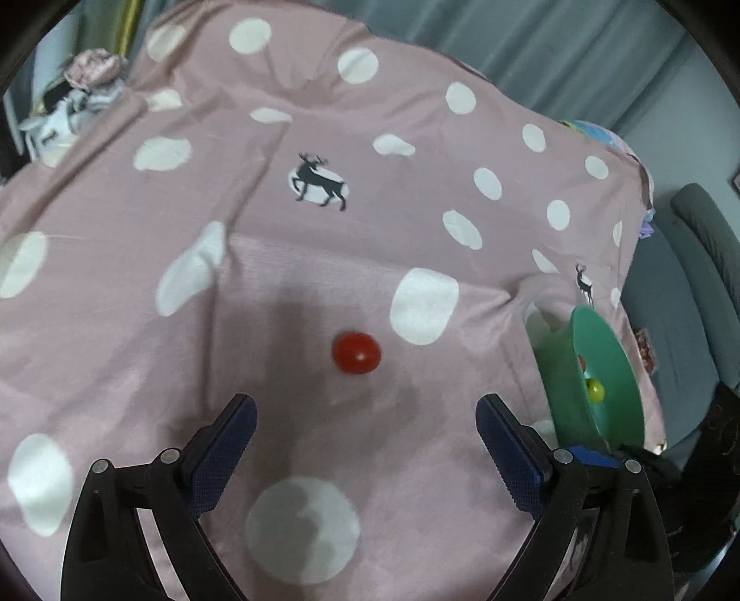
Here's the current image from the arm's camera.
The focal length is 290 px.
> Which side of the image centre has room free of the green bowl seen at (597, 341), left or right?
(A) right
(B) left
B
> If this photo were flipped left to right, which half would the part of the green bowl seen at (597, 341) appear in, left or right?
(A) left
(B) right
A
